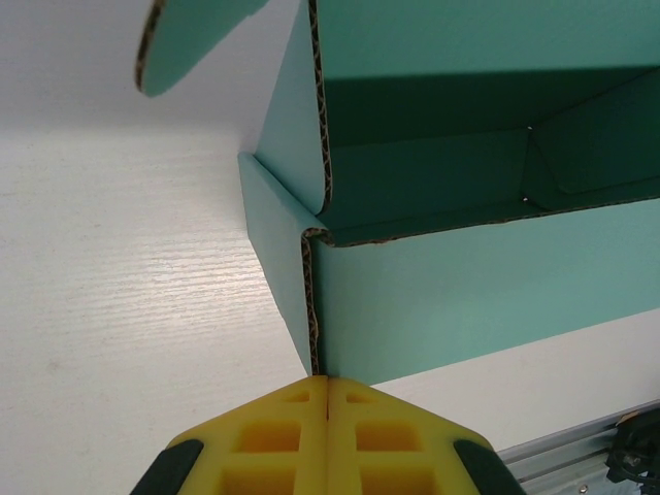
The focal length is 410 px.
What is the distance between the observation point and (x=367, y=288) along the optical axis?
82 millimetres

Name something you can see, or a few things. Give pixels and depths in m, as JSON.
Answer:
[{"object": "rail", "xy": [578, 446], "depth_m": 0.354}]

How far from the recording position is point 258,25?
14.7cm

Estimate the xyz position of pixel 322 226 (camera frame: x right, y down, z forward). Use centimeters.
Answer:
(-0.1, -0.4, 8.0)

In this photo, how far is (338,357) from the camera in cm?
8.7

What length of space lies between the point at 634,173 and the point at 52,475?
0.283m

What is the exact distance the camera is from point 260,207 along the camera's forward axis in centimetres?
12.5

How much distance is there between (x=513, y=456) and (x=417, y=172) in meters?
0.270

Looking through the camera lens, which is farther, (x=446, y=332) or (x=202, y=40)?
(x=202, y=40)

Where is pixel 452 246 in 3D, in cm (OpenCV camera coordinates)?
(2.6, 0.0, 8.5)

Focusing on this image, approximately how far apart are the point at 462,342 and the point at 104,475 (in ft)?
0.639

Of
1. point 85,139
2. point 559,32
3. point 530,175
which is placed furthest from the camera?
point 530,175

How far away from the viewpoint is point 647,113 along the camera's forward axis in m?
0.149

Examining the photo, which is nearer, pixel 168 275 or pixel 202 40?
pixel 202 40

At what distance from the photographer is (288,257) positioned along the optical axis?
94mm

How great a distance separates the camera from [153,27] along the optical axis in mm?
135

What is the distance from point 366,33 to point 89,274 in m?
0.135

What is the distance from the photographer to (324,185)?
7.9 centimetres
